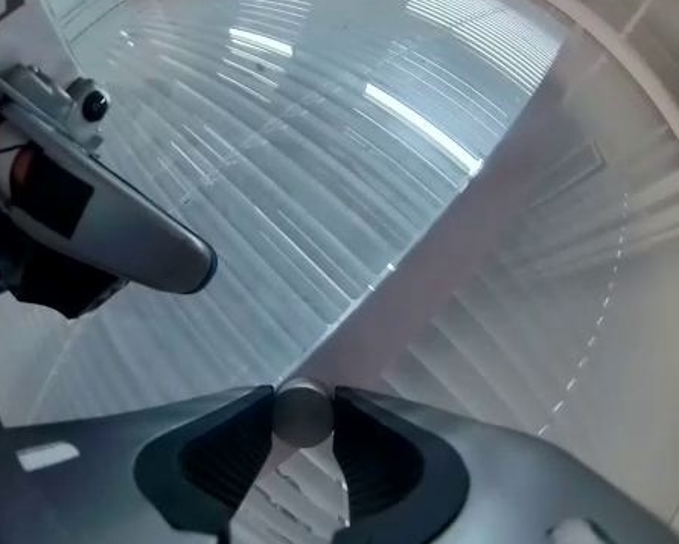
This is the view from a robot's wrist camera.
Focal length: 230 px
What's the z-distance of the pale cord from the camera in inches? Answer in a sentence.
This image doesn't seem to have a pale cord in it.
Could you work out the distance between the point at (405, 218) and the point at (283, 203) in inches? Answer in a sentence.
The point at (283, 203) lies at a distance from the point at (405, 218) of about 3.5 inches.
